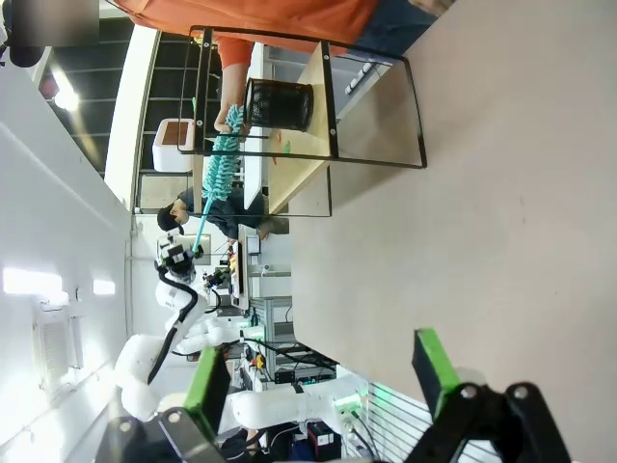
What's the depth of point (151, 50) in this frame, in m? 5.19
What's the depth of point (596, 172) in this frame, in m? 0.24
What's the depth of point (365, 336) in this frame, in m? 0.71
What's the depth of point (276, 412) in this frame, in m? 0.91
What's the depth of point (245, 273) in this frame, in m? 2.36
